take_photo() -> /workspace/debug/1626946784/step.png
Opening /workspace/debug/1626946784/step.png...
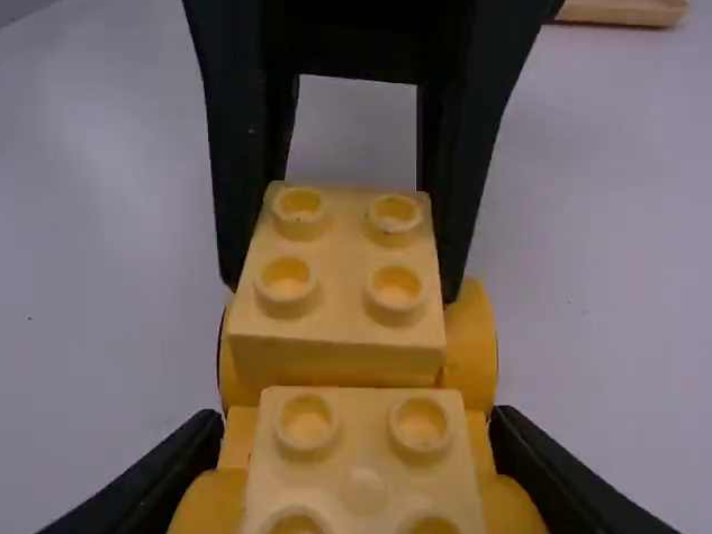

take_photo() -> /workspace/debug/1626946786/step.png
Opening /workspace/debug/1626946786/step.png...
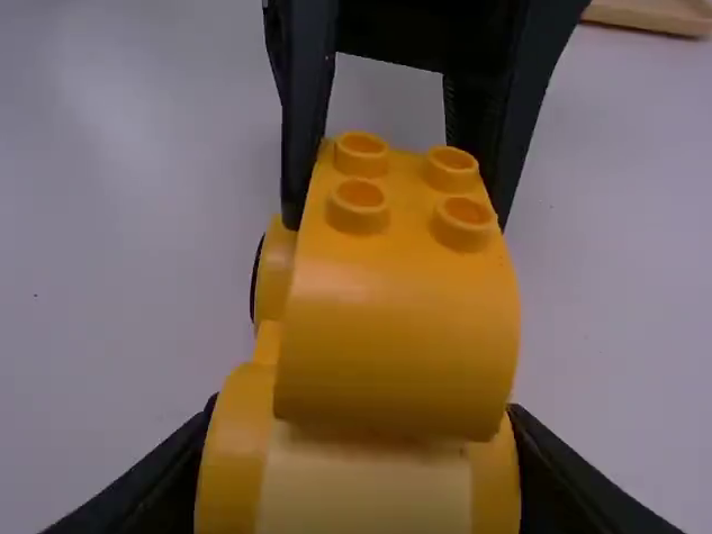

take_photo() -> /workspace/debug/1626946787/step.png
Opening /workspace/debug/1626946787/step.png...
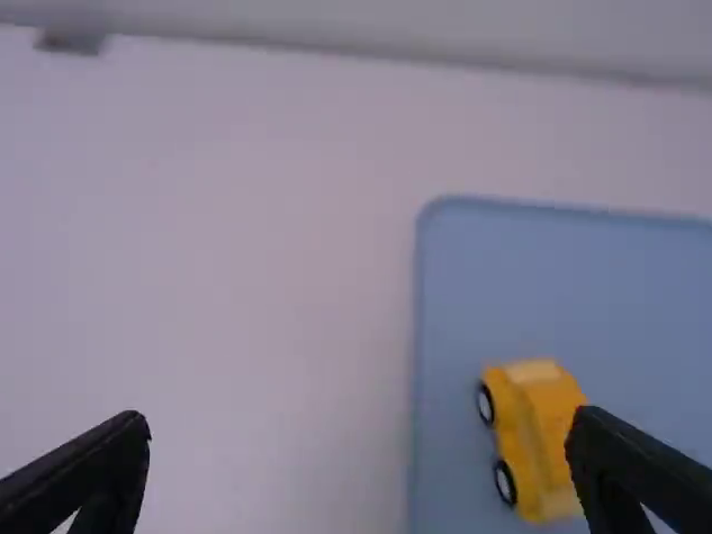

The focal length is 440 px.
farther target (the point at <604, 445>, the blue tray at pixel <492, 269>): the blue tray at pixel <492, 269>
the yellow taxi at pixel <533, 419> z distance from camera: 250 millimetres
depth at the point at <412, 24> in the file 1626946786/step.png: 127 millimetres
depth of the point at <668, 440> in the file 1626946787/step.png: 301 millimetres
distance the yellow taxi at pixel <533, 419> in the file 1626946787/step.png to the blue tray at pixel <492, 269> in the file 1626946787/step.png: 131 millimetres
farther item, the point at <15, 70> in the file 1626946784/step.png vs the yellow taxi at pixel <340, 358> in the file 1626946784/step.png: the point at <15, 70> in the file 1626946784/step.png
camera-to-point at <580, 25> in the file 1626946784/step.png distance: 344 millimetres
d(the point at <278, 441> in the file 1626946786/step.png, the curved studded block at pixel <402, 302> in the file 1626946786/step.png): 28 millimetres
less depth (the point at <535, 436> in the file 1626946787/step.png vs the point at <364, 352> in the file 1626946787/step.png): the point at <535, 436> in the file 1626946787/step.png
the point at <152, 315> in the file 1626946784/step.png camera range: 128 millimetres
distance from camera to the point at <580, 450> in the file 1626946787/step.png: 90 millimetres
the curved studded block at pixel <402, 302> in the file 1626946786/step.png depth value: 57 millimetres
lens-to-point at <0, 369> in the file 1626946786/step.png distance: 110 millimetres
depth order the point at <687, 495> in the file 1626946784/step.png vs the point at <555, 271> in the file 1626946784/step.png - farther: the point at <555, 271> in the file 1626946784/step.png
